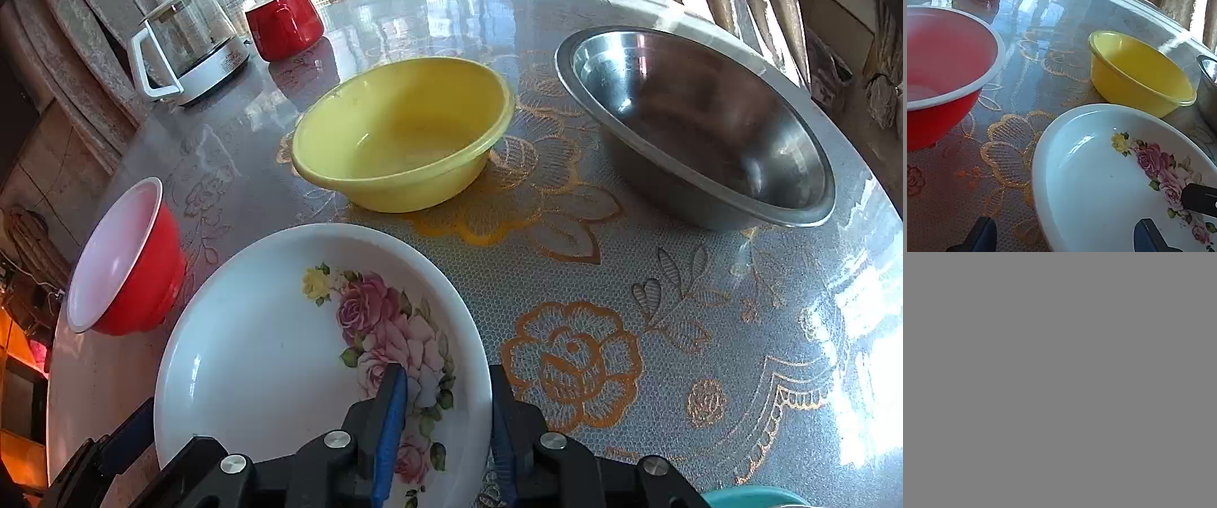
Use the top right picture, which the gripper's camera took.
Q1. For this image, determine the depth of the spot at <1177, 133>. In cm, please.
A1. 19.4 centimeters.

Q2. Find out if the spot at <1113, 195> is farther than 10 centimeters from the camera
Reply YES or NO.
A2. YES

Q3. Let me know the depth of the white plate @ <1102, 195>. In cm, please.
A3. I'd estimate 15.6 centimeters.

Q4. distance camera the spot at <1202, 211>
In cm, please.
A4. The camera is 15.0 centimeters from the spot at <1202, 211>.

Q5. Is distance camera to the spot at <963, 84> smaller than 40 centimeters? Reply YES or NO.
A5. YES

